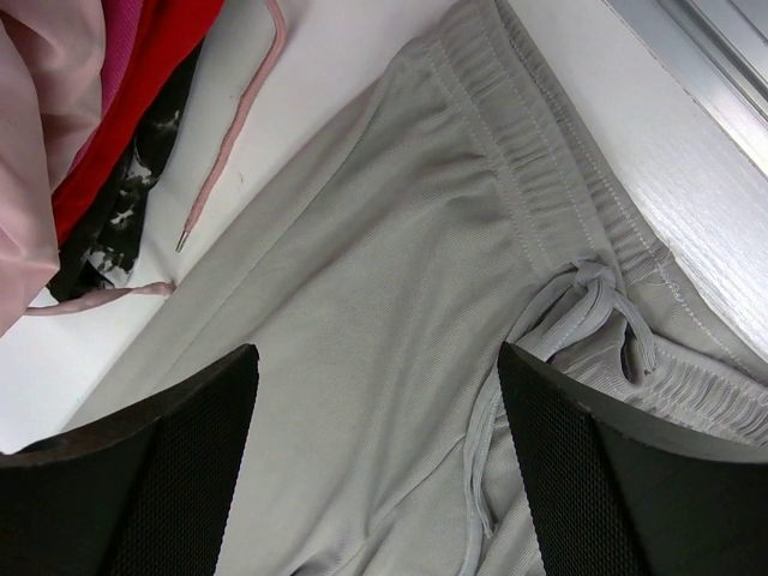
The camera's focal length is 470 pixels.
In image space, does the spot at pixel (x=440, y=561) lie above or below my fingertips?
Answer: Below
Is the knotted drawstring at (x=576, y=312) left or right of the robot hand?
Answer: right
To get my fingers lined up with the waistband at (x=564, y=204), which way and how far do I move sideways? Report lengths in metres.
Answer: right by 0.081
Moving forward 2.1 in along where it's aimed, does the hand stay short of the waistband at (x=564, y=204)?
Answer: Yes
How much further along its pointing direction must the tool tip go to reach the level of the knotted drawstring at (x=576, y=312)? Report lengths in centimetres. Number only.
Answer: 4.0
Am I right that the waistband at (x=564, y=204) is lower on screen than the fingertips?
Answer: No
